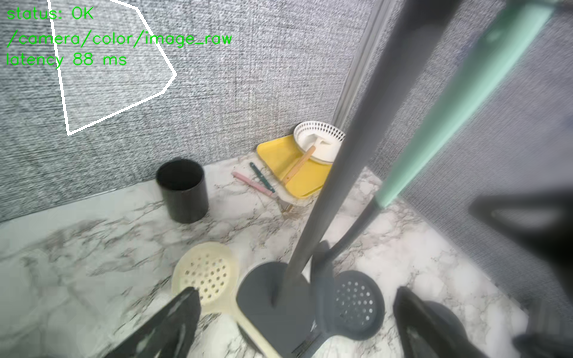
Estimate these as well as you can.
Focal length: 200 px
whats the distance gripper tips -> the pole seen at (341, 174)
Around 6.8 cm.
